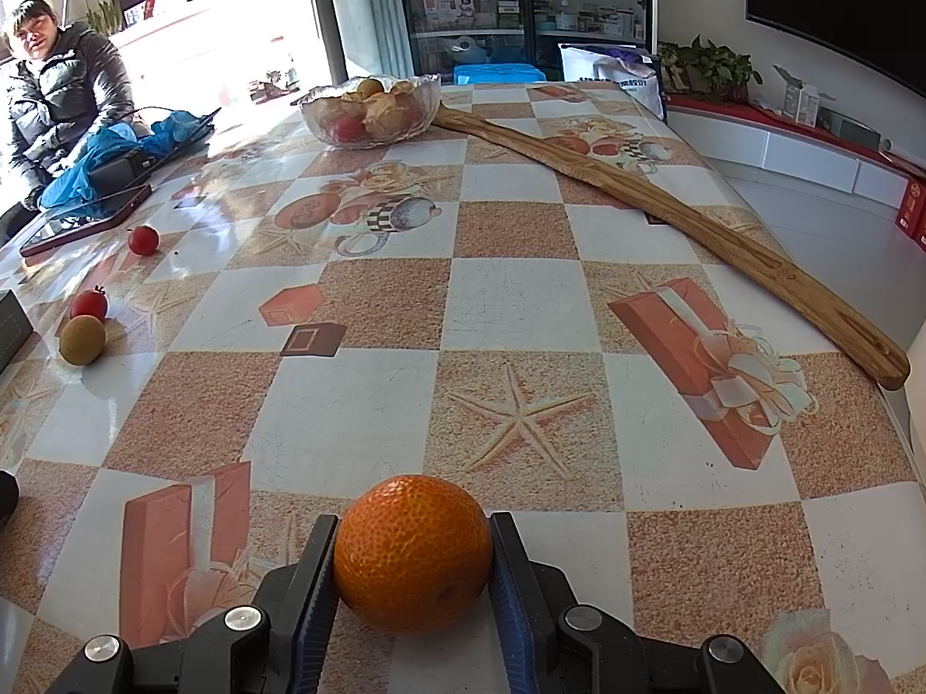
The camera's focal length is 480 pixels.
Prompt: How broad is the orange at <415, 538>?
Response: about 3.3 centimeters

Prompt: Say which is more distant from the camera: the dark phone at <74, 225> or the long wooden stick.
Response: the dark phone

Prompt: What's the z-distance of the orange at <415, 538> from the camera?
Response: about 9.4 centimeters

